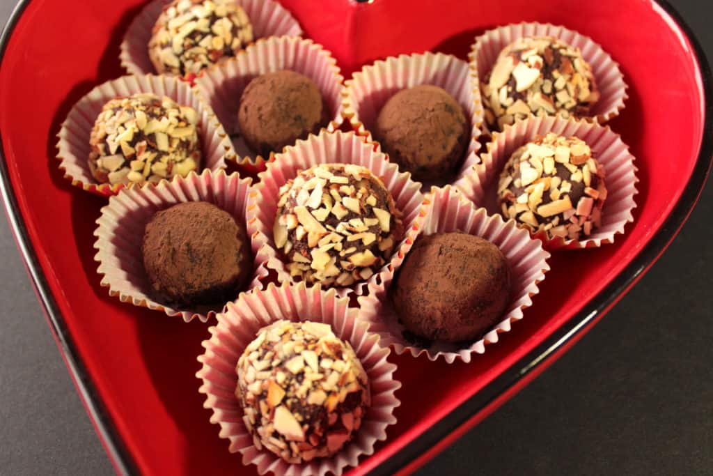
| the pink paper liner at pixel (473, 224)_width | 4.4 cm. |
